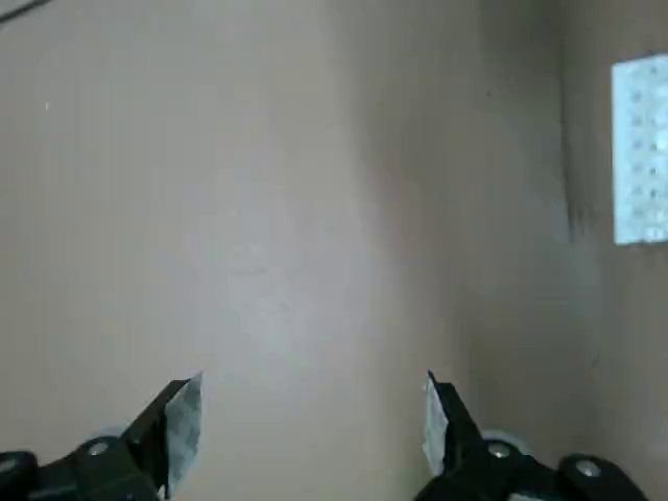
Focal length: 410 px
the spot at column 203, row 431 distance to camera: 0.598 m
depth at the spot at column 179, row 41: 0.484 m
3D distance between the spot at column 542, row 486 and the spot at column 247, row 313: 0.496 m
